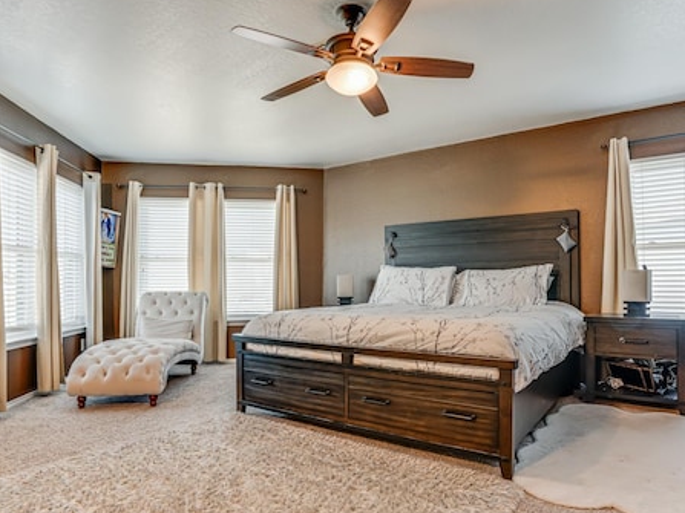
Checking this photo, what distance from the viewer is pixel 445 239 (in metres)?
4.85

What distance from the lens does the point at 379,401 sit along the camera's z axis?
2.65 meters

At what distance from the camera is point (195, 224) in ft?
18.6

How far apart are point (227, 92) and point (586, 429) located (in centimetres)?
363

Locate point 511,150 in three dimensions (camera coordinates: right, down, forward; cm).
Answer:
(175, -108, 454)

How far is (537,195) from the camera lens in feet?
14.4

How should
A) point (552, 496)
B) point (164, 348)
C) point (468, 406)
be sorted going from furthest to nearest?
point (164, 348) > point (468, 406) > point (552, 496)

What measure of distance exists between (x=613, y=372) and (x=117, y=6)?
14.5 feet

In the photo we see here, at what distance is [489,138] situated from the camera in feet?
15.4

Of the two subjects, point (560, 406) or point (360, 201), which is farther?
point (360, 201)

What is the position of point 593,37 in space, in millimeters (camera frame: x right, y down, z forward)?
(1573, -1361, 2756)

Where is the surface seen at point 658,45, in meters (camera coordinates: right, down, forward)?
(2.04, -1.36, 2.82)

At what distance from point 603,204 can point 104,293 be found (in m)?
5.55

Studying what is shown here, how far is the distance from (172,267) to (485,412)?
4.57 metres

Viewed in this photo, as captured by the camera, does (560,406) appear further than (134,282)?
No

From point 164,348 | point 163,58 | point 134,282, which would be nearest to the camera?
point 163,58

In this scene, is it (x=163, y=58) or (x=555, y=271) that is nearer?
(x=163, y=58)

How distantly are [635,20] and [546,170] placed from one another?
187 centimetres

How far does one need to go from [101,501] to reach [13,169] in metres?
3.21

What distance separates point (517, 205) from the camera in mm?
4490

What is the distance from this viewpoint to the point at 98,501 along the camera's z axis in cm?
203

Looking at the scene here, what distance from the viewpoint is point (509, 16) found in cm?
256

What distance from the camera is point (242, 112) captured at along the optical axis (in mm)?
4087
